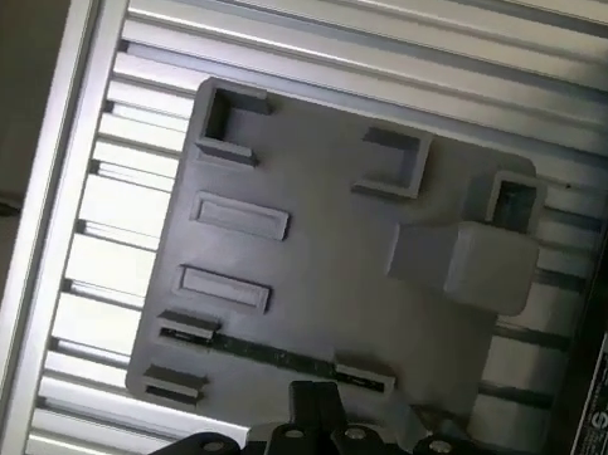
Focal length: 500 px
> Depth of the thin dark strip located at (252, 353) from the viewer (inches)? Leave out the unit.
11.5
> Checking: how far is the spot at pixel (382, 382) from my camera right now (inches)? Leave out the unit.
11.5
> What's the distance from my viewpoint to the grey fixture plate located at (314, 264) (inches)? Leave out the unit.
12.1
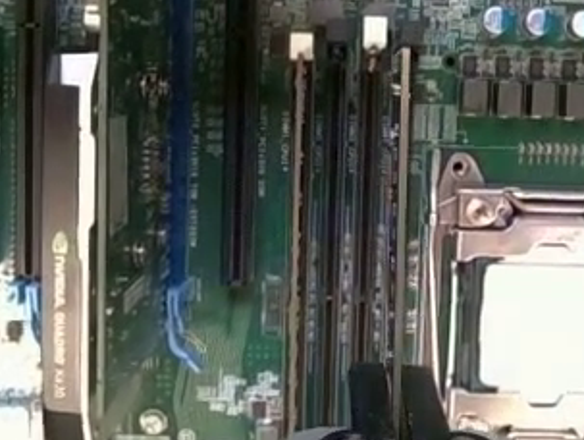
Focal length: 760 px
> Depth of the spot at pixel (45, 33) from the viewer (inches)? Leave out the unit.
8.7
> Checking: how far is the spot at pixel (166, 388) from my camera right now (inches)? Leave out the unit.
9.6
> What's the distance from my viewpoint to the CPU socket located at (548, 325) (inches)? Leave out the unit.
9.1
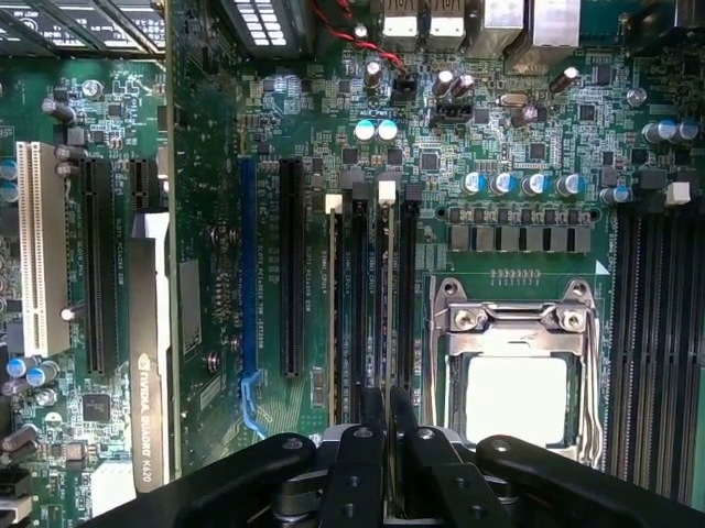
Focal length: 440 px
> Depth of the white latch located at (387, 190) from the viewer (inches)? Leave out the unit.
6.5
> Checking: how far is the motherboard located at (518, 143) from my camera right now (inches)? Leave out the unit.
7.2
> What's the distance from my viewpoint to the spot at pixel (636, 109) (inches)? Leave out the unit.
7.2
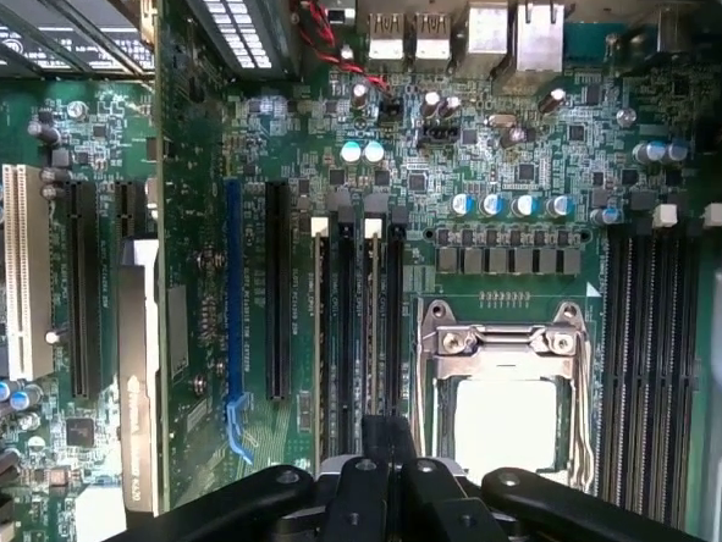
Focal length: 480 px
> Depth of the spot at pixel (500, 337) from the viewer (inches)? Leave out the unit.
8.0
> Checking: how far is the spot at pixel (698, 59) from my camera right now (inches)? Leave out the unit.
8.1
> What's the distance from my viewpoint to the silver CPU socket located at (508, 405) (inches)? Leave out the unit.
7.9
